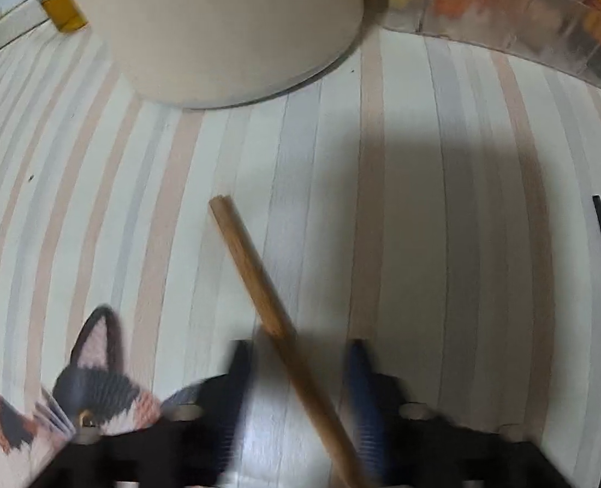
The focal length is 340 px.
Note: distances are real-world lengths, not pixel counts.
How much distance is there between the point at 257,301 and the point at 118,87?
0.622ft

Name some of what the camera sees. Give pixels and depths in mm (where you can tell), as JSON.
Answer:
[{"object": "light wooden chopstick", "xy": [279, 327], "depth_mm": 147}, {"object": "striped mat", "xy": [459, 218], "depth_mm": 154}, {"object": "oil bottle", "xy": [60, 0]}]

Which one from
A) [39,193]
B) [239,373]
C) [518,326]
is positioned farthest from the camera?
[39,193]

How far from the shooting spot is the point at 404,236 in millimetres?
154

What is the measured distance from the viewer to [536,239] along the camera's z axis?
0.485ft

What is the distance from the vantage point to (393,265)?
151 millimetres

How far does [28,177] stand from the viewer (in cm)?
19.3

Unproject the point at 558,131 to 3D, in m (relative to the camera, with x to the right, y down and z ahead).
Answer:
(0.170, -0.076, 0.163)

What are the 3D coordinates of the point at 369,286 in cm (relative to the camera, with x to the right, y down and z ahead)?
(3.1, 1.9, 15.0)

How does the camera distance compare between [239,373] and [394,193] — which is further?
[394,193]

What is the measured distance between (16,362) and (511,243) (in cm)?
31.4

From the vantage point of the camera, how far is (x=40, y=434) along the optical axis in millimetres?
141

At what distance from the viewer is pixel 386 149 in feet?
0.547

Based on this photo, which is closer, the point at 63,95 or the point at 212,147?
the point at 212,147

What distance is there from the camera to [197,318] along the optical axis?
154 millimetres

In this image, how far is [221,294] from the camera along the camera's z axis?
155mm

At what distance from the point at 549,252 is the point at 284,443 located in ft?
0.553

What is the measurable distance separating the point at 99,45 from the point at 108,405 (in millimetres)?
291
